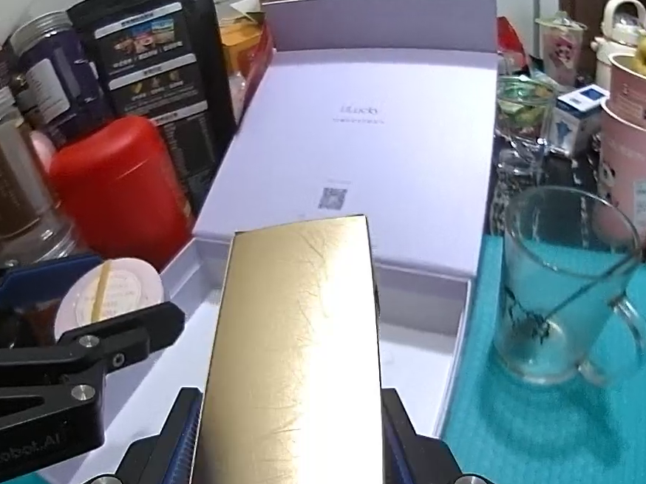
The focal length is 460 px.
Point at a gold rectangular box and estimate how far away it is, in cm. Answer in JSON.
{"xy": [287, 479], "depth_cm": 9.1}
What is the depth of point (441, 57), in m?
0.353
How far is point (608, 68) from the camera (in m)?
0.559
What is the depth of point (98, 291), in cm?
18.8
